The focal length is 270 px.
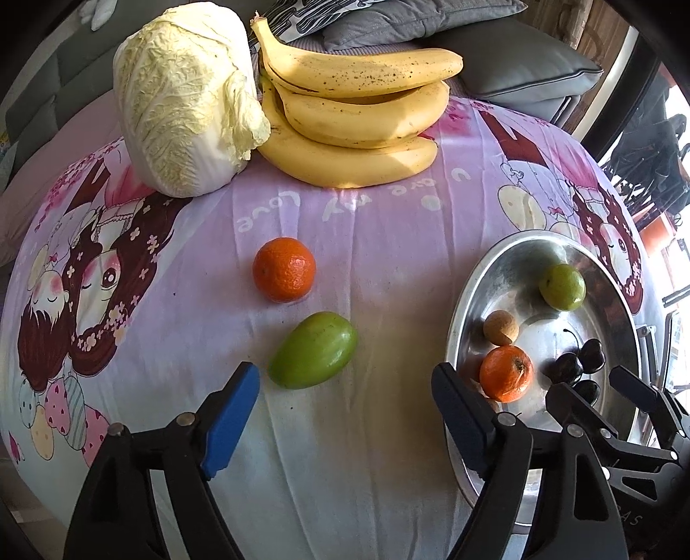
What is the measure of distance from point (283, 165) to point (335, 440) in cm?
19.9

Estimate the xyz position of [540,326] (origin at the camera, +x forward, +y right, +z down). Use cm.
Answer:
(17.0, 15.8, 2.4)

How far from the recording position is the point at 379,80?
148mm

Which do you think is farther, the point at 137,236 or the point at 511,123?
the point at 511,123

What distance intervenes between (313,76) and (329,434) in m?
0.236

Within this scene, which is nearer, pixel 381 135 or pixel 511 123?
pixel 381 135

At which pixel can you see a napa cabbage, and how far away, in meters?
(186, 99), 0.100 meters

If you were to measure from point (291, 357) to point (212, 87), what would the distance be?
16.6 centimetres

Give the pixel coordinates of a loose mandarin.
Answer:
(283, 269)

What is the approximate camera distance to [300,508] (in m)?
0.124

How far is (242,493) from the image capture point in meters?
0.126

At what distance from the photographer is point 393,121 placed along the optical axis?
0.168m

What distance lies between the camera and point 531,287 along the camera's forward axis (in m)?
0.179

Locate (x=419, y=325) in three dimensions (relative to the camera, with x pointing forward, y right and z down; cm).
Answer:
(16.7, 5.0, 1.9)

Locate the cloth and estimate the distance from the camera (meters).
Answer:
(381, 287), 0.176 meters

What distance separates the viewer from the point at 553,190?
22.1 cm

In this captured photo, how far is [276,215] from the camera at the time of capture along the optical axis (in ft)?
0.630

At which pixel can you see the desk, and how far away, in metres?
(388, 241), 0.187 metres

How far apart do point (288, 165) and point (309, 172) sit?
0.058 feet

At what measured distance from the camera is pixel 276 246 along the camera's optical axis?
0.493 ft

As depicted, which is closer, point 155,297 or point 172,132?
point 172,132
